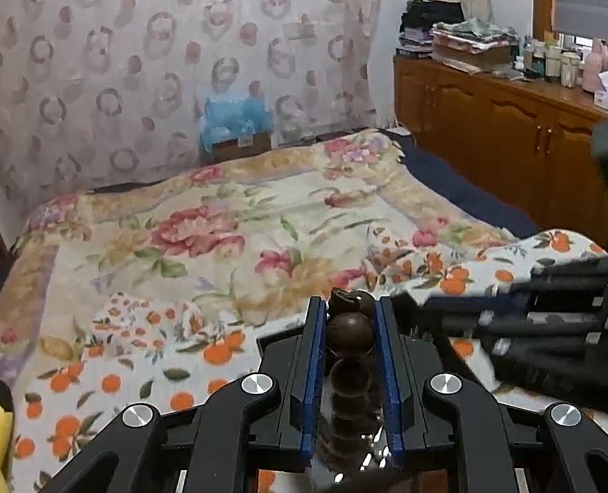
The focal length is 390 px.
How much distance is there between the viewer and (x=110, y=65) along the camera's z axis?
162.7 cm

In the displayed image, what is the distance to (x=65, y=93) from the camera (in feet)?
5.265

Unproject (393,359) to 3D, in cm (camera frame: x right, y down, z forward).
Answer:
(2.1, 2.8, 9.0)

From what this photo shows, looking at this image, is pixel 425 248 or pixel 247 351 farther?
pixel 425 248

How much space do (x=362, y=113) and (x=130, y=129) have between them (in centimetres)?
130.9

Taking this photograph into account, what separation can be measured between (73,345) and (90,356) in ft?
0.207

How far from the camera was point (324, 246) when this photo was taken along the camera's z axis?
3.141 ft

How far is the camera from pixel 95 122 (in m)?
1.743

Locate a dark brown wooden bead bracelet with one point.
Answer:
(349, 339)

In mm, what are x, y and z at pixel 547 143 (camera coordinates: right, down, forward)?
(943, -390, 1275)

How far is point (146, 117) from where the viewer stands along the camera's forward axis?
6.025 feet

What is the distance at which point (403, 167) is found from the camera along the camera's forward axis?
4.261 ft

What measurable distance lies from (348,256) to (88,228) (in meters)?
0.841

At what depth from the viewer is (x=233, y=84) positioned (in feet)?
6.295

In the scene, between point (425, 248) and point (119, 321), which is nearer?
point (119, 321)

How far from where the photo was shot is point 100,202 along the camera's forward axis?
1.241 metres

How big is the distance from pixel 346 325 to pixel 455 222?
95.9 cm

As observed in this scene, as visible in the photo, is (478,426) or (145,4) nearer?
(478,426)

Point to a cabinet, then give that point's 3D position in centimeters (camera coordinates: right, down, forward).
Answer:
(511,142), at (88.2, -43.7, 146.1)

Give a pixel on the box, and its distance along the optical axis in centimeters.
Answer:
(359, 478), 19.7 centimeters
